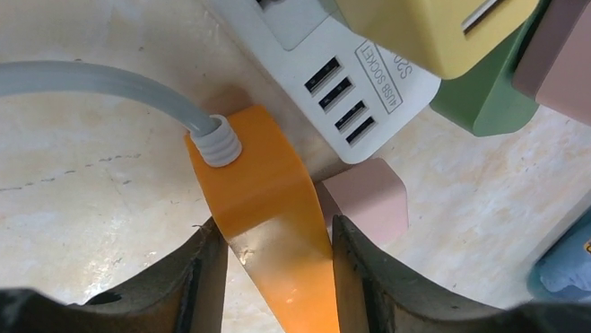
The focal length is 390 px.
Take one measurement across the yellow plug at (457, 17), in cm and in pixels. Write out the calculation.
Real size: about 3.7 cm
Opposite edges: (343, 17), (528, 17)
Size in the image = 528 - 343 = 185 px
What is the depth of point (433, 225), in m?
0.281
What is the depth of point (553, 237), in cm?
43.4
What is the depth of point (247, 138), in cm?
12.4
